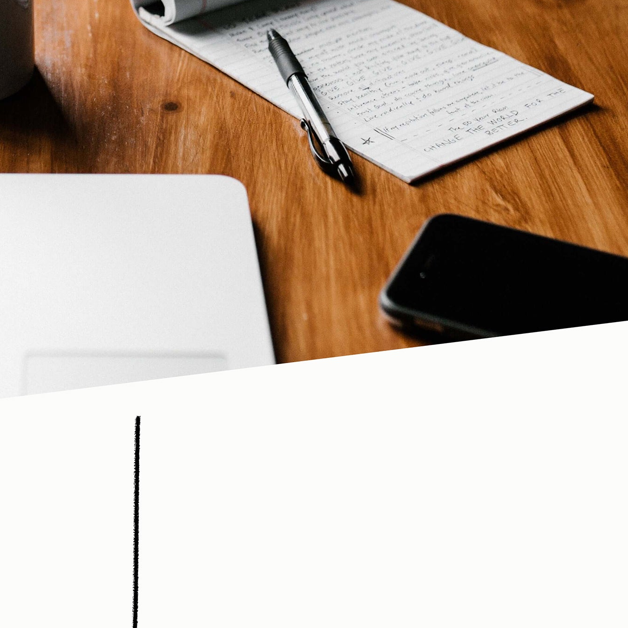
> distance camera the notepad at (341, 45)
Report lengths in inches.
Approximately 31 in.
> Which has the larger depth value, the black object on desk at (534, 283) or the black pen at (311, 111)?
The black pen.
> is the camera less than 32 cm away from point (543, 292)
No.
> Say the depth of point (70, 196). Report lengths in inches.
Approximately 27 in.
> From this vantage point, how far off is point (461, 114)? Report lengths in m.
Approximately 0.73 m.
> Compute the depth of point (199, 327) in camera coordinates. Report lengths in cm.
Approximately 61 cm.
